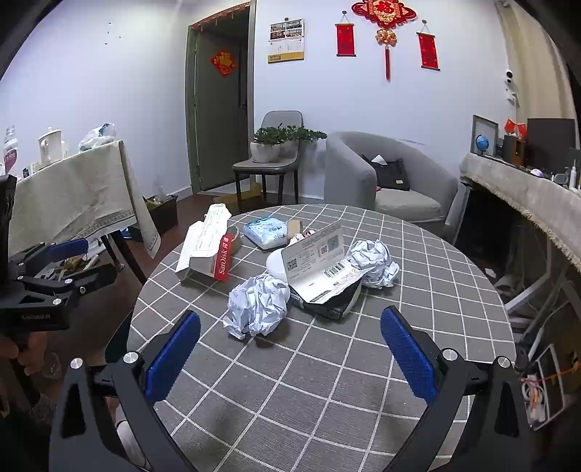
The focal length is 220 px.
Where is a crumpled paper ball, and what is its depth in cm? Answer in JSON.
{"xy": [258, 305], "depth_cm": 17.3}
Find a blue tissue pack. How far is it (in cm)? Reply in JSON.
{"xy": [265, 228], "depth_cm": 32.2}
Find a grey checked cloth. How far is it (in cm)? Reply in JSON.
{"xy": [418, 291], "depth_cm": 23.4}
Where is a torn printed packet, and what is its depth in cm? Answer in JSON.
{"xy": [320, 268], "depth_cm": 23.5}
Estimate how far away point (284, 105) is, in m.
1.549
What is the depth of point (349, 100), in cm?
134.8
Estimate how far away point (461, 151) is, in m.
1.157
